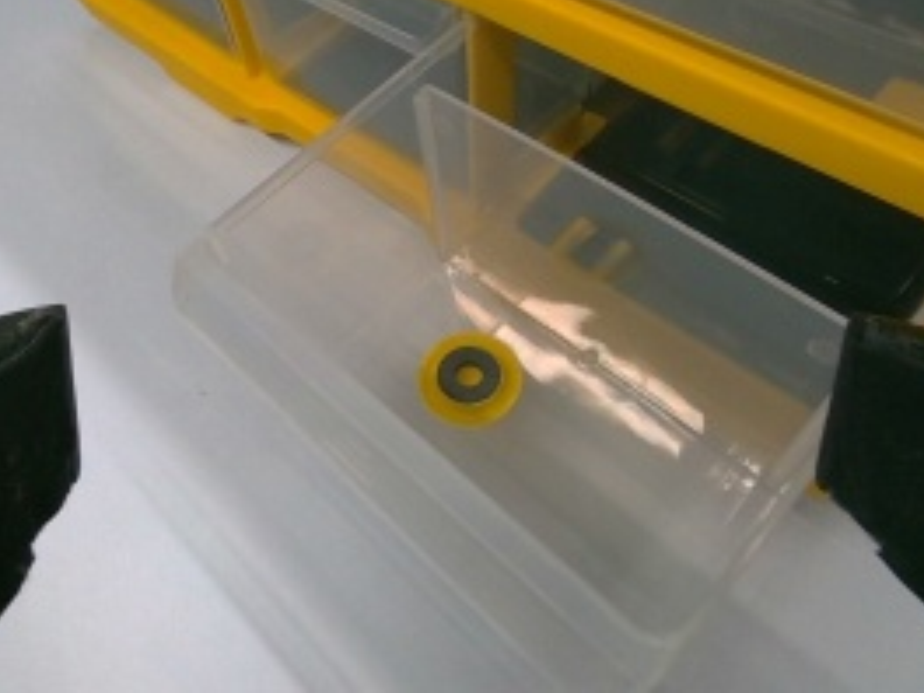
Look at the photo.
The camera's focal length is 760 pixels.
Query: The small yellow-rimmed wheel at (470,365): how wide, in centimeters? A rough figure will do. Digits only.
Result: 3
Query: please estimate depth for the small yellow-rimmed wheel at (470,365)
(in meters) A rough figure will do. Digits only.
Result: 0.22
